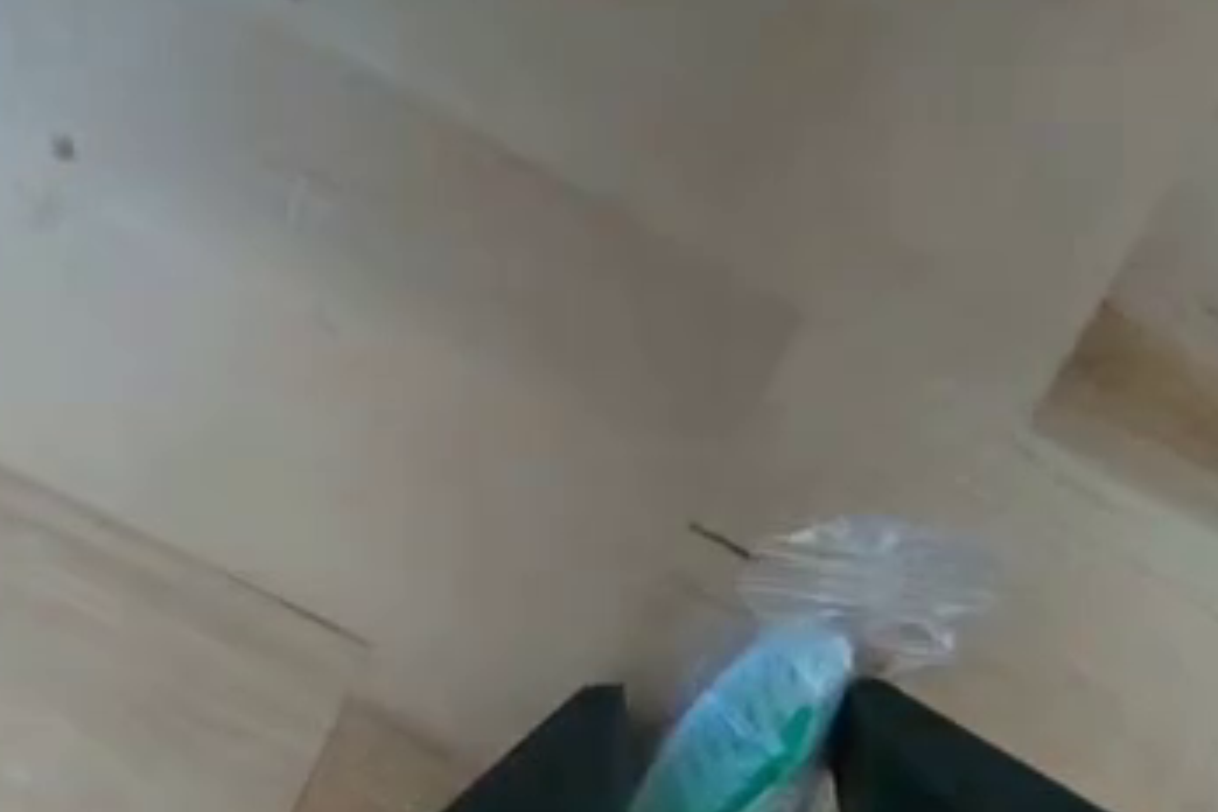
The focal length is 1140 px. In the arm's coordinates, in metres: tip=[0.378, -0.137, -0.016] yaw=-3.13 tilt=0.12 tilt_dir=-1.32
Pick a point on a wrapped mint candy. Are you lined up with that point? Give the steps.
Wrapped mint candy: pixel (722, 771)
Spot straight below the gripper: (749, 720)
Offset right in the image: about -0.003 m
Offset up in the image: about 0.001 m
Image right, in the arm's axes = (cos(yaw), sin(yaw)) = (cos(-3.13), sin(-3.13)) = (-1.000, -0.012)
Image up, in the arm's axes = (-sin(yaw), cos(yaw)) = (0.012, -1.000)
Move = offset right * image right + offset up * image up = -0.003 * (-1.000, -0.012) + 0.001 * (0.012, -1.000) = (0.003, -0.001) m
New position = tip + move = (0.378, -0.137) + (0.003, -0.001) = (0.381, -0.138) m
Length of the move = sqrt(0.003^2 + (-0.001)^2) = 0.003 m
Lined up (within 0.02 m)? 0.003 < 0.02, so yes
